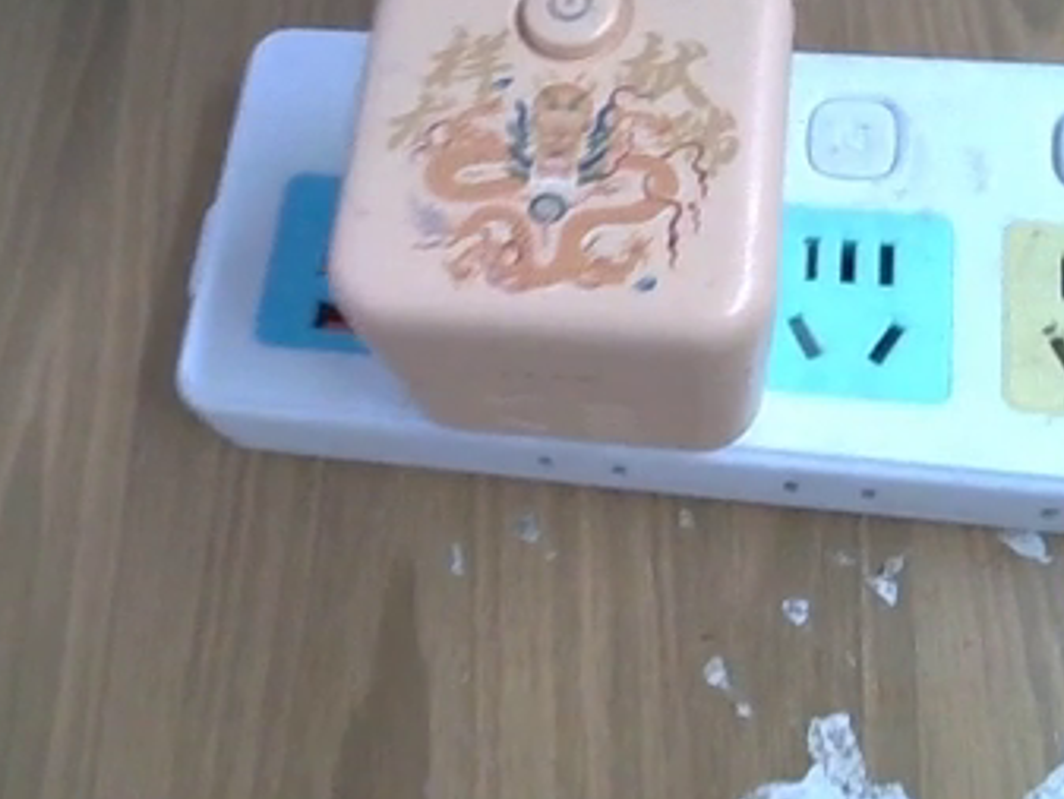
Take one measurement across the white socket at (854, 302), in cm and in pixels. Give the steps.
Real span ≈ 8.0 cm
Opposite edges: (843, 509), (867, 58)
Apparent span = √((867 − 843)² + (509 − 58)²) = 452 px
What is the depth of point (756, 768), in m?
0.21
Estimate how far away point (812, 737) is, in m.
0.21
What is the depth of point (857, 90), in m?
0.22
